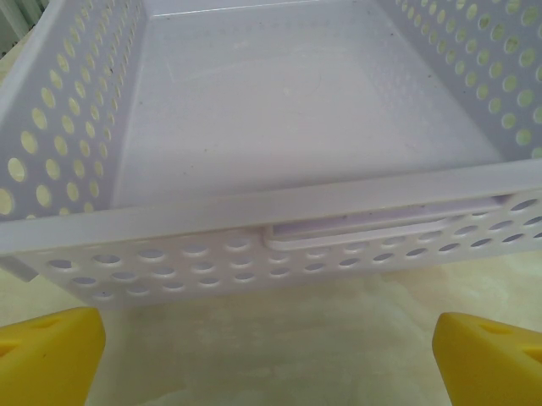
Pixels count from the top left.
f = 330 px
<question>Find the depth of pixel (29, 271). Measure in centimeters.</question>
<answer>approximately 10.7 centimeters</answer>
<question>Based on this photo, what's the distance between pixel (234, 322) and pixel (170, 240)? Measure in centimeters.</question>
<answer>approximately 6.7 centimeters</answer>
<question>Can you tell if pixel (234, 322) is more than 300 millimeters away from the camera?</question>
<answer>no</answer>
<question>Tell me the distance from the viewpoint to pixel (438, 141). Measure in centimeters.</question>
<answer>approximately 21.2 centimeters</answer>
